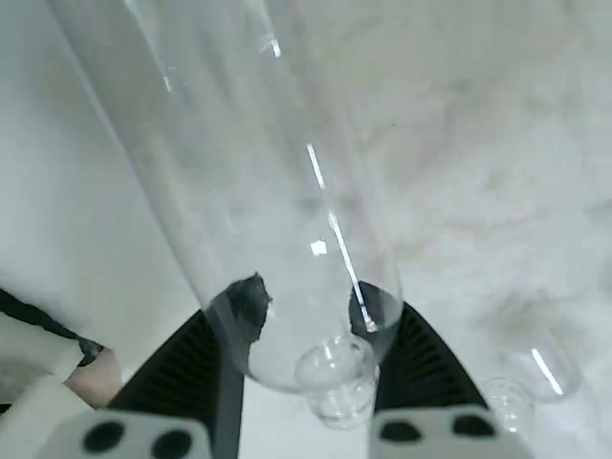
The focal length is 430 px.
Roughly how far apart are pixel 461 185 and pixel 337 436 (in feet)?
0.45

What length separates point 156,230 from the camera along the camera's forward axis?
0.533 feet

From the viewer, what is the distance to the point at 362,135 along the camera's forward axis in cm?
14.2

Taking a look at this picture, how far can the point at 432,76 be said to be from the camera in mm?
133

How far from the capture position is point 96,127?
0.15 m

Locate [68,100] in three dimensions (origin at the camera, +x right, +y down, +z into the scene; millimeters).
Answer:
(-81, -43, 143)

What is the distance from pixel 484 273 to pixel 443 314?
0.93 inches

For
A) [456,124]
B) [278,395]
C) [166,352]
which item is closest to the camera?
[166,352]

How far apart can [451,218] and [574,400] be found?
0.11 metres

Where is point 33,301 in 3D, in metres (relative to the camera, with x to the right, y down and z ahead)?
(-0.115, 0.030, 0.178)

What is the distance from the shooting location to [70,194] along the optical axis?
0.16 meters

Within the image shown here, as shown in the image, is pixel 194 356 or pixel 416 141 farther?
pixel 416 141

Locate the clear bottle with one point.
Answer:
[240,172]

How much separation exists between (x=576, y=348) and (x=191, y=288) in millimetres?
158

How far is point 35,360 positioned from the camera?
0.17 m

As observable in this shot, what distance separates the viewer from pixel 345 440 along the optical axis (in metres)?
0.21

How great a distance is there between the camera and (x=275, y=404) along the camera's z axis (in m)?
0.20

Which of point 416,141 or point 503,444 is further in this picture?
point 416,141
